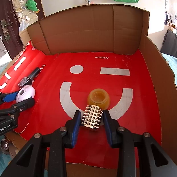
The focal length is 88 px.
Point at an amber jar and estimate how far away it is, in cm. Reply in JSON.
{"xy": [98, 97], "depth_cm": 13.0}
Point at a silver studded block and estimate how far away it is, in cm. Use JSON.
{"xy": [92, 117], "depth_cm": 10.6}
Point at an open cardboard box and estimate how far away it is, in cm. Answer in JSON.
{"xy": [85, 31], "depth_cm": 18.7}
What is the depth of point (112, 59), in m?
0.210
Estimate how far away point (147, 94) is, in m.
0.125
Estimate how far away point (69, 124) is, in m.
0.087
